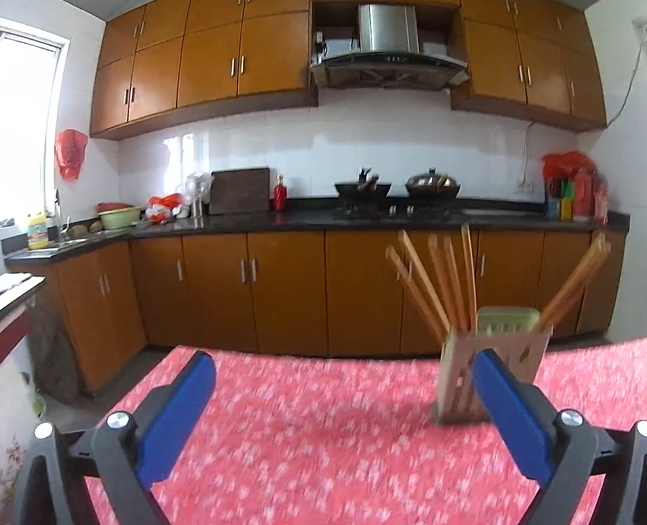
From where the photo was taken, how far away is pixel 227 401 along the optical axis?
41.3 centimetres

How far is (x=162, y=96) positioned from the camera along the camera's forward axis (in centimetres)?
154.2

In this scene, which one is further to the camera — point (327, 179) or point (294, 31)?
point (327, 179)

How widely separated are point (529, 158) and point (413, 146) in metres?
0.874

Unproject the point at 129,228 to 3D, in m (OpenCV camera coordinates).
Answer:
(-1.231, -0.219, 1.695)

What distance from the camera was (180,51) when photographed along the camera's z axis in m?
1.465

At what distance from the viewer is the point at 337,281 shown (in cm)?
149.9

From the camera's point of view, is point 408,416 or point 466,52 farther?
point 466,52

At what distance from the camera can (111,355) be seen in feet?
4.385

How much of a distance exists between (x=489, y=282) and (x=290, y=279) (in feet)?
3.324

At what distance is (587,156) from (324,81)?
1.928 metres

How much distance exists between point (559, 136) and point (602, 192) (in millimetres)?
633

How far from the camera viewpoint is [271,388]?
44.7cm

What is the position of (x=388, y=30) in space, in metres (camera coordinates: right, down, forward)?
(0.349, -1.343, 1.406)

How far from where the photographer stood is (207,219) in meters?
1.768

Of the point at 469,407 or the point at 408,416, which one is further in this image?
the point at 408,416

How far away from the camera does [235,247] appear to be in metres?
1.499

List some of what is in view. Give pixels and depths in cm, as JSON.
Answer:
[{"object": "holder", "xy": [458, 376], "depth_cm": 32.3}]
